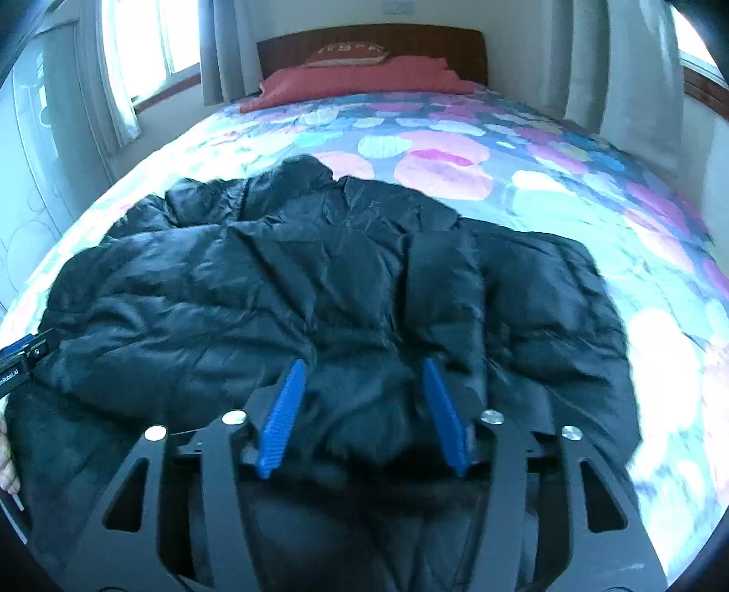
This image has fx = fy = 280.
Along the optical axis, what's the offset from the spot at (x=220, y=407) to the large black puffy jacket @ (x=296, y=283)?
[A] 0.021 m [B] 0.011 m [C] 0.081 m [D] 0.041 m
[D] 0.041 m
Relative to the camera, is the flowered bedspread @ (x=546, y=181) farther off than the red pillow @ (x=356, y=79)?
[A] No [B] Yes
[A] No
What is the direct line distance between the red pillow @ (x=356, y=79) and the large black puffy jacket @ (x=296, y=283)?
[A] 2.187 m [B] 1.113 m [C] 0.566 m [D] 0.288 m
[B] 1.113 m
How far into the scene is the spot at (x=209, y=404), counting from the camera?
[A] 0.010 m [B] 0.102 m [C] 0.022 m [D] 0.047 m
[B] 0.102 m
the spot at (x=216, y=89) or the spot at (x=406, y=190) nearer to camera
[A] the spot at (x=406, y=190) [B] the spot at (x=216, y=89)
[A] the spot at (x=406, y=190)
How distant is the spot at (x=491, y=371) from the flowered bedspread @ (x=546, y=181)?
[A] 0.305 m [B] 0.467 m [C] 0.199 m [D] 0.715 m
[A] 0.305 m
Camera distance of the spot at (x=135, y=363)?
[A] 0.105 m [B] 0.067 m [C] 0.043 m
[A] 0.105 m
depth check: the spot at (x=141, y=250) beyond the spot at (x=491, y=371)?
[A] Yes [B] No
[A] Yes
